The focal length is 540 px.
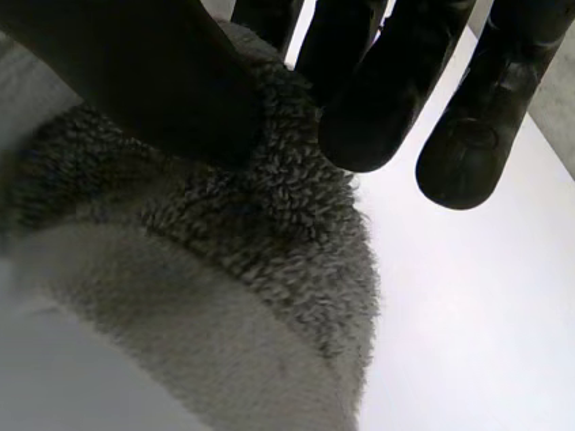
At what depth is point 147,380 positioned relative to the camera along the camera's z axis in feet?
0.585

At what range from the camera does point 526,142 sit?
55.0cm

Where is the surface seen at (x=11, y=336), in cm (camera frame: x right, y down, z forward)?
(-8.2, 3.6, 16.0)

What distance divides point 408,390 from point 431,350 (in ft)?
0.111

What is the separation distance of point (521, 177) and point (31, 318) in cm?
44.2

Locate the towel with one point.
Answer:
[254, 257]

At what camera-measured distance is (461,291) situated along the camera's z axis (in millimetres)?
323

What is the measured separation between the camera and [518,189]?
47.0cm

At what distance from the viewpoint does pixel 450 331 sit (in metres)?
0.298

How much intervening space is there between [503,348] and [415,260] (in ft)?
0.262

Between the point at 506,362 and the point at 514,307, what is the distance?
50mm

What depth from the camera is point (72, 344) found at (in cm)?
16.9

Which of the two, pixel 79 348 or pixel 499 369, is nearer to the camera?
pixel 79 348

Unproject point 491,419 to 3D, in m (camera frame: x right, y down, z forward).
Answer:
(0.108, 0.108, 0.283)

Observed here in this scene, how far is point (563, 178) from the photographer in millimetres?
567

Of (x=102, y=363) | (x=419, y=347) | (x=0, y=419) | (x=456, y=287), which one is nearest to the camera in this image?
(x=0, y=419)

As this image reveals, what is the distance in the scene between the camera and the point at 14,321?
0.531 ft

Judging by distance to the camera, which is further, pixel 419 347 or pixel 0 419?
pixel 419 347
